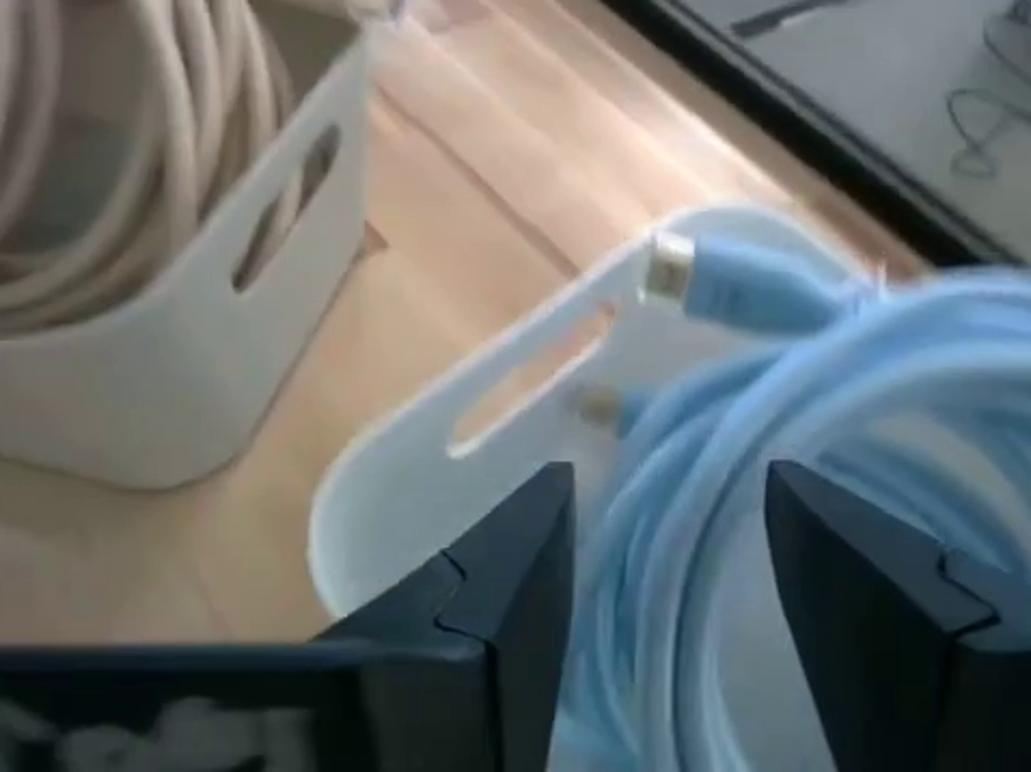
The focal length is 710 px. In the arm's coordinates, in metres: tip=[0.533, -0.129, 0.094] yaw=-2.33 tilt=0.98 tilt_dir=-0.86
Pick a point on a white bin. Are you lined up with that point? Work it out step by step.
White bin: at (121, 397)
Spot straight below the gripper: (670, 530)
Offset right in the image ≈ -0.116 m
Offset up in the image ≈ 0.038 m
Image right, in the arm's axes = (cos(yaw), sin(yaw)) = (cos(-2.33), sin(-2.33)) = (-0.688, -0.725)
Image up, in the arm's axes = (-sin(yaw), cos(yaw)) = (0.725, -0.688)
Move = offset right × image right + offset up × image up = -0.116 × (-0.688, -0.725) + 0.038 × (0.725, -0.688) = (0.107, 0.058) m
New position = tip + move = (0.533, -0.129) + (0.107, 0.058) = (0.640, -0.071) m
Distance to move = √(0.107² + 0.058²) = 0.122 m
Lined up (within 0.02 m)? 0.122 ≥ 0.02, so no
